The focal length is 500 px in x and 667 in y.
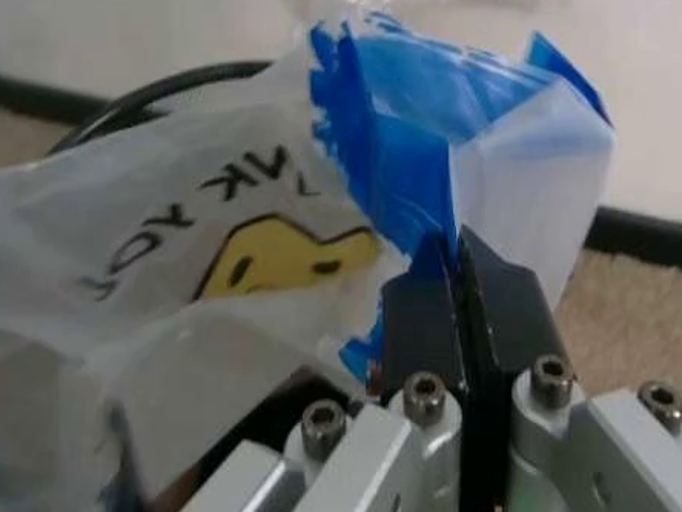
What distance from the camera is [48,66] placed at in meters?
0.701

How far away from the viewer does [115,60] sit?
2.117 feet

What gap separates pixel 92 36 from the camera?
633mm

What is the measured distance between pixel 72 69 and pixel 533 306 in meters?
0.726

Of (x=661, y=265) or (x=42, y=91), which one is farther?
(x=42, y=91)

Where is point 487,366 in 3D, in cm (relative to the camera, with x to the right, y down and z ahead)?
(2.8, 1.6, 9.3)

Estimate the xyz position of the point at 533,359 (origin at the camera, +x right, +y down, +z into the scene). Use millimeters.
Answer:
(37, 15, 92)

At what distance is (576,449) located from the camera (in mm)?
79

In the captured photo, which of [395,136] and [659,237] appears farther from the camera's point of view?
[659,237]

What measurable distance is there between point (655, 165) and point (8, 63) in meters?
0.821

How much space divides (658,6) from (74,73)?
0.681 metres

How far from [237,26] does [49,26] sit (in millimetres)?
273

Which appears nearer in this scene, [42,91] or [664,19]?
[664,19]

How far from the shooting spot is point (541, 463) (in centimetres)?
8.6

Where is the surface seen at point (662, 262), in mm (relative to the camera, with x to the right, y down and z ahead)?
(354, 5, 511)

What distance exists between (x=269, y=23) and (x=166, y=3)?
0.401 feet

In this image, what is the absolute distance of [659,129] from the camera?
1.423 ft

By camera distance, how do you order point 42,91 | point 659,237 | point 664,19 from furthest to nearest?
point 42,91
point 659,237
point 664,19

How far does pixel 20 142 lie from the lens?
0.754 metres

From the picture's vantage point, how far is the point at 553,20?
0.413 metres

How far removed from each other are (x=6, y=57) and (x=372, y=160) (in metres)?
0.764

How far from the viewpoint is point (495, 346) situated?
0.095 metres

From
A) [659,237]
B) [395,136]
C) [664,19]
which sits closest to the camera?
[395,136]
